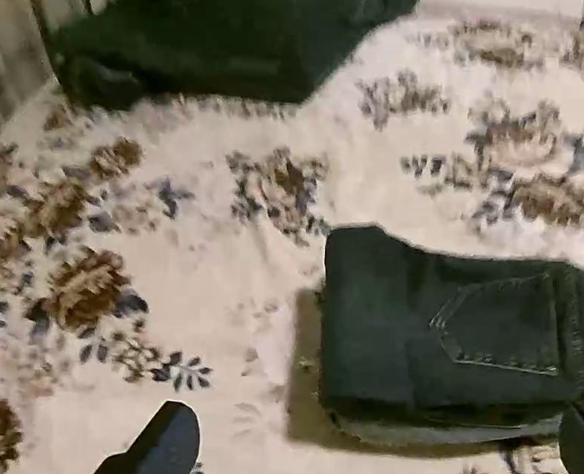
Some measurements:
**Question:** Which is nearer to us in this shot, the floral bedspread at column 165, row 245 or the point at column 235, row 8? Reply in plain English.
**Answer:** Checking the floral bedspread at column 165, row 245 against the point at column 235, row 8, the one with less depth is the floral bedspread at column 165, row 245.

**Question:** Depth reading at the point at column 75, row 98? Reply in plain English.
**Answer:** The photo places the point at column 75, row 98 at a depth of 1314 millimeters.

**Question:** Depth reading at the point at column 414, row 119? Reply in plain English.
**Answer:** Measured from the camera, the point at column 414, row 119 is 1048 millimeters away.

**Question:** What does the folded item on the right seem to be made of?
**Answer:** It seems to be made of denim.

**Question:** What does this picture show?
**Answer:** Folded dark jeans lie on a pale, flower-patterned fabric surface, with another dark item near the top and dark gripper tips at the bottom edge.

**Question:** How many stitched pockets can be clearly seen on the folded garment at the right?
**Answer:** One stitched pocket can be clearly seen.

